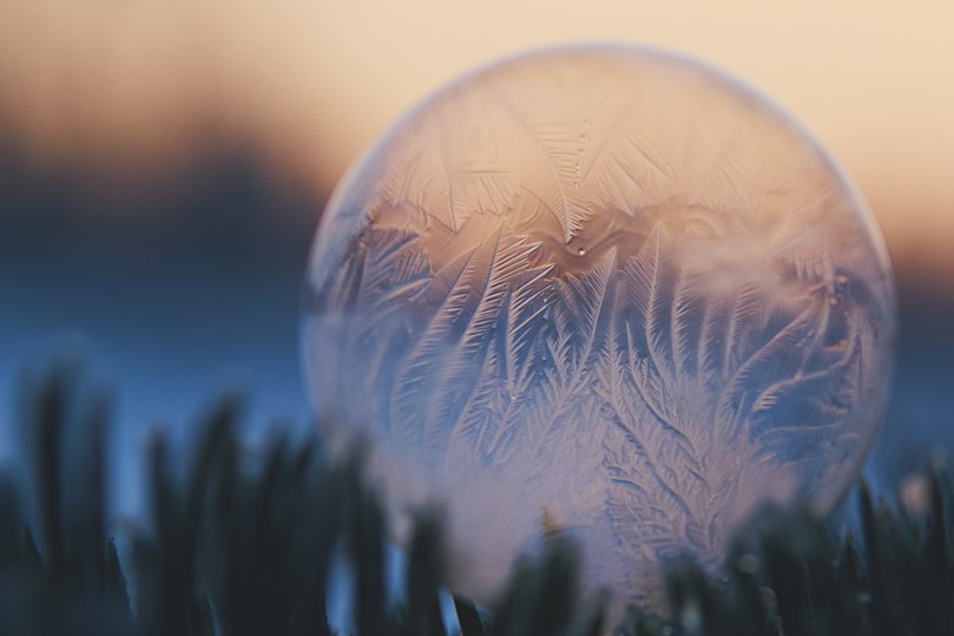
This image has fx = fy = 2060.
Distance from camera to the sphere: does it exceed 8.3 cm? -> yes
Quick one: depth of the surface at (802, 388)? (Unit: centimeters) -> 15.7 cm
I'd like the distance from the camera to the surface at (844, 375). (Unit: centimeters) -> 16.0 cm
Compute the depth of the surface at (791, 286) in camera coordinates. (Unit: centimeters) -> 15.8 cm
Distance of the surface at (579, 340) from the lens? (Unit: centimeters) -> 15.5 cm
